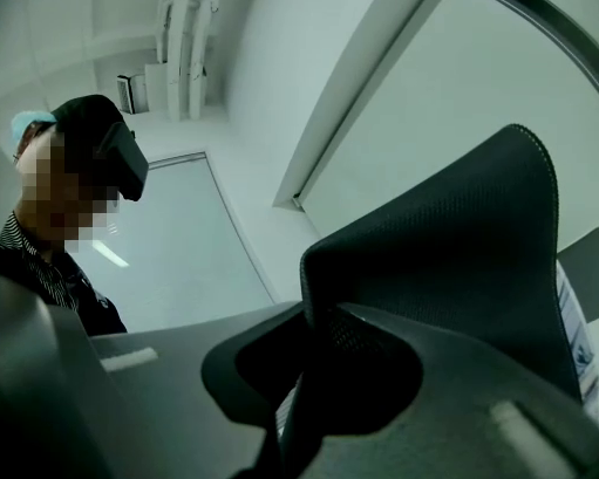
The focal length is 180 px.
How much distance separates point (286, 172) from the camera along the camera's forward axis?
755mm

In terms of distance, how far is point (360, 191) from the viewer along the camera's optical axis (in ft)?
2.096

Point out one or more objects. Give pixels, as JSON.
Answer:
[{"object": "headset", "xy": [124, 162]}]

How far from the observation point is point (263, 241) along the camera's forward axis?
105.0 cm

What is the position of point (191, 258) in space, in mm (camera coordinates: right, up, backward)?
(-610, -116, -949)

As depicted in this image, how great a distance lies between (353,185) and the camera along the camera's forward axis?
0.652m

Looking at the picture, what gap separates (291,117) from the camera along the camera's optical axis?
592 mm

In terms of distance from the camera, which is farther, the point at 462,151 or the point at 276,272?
the point at 276,272

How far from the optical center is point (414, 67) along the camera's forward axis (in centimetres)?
29.1

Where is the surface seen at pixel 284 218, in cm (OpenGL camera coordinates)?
(-9.8, 13.2, -111.6)

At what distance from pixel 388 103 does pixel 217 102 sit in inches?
57.83

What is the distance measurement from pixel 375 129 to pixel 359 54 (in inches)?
9.58

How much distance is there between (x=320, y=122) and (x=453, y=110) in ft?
1.406

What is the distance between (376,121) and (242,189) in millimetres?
872

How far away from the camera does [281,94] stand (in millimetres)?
584

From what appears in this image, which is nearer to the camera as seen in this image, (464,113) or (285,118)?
(464,113)

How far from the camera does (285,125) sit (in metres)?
0.637

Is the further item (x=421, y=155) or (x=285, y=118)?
(x=285, y=118)
